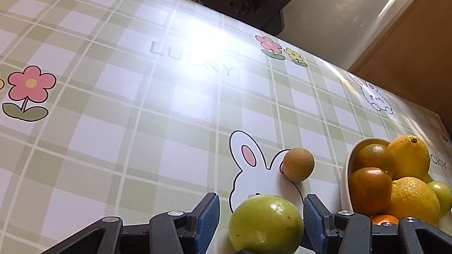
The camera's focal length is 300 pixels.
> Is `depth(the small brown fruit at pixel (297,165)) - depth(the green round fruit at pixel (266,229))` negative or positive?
positive
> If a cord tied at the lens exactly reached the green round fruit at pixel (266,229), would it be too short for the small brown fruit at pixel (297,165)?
yes
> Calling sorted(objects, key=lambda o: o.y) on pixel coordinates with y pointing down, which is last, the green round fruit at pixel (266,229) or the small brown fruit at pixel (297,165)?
the green round fruit
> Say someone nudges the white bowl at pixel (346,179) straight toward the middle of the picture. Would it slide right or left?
left
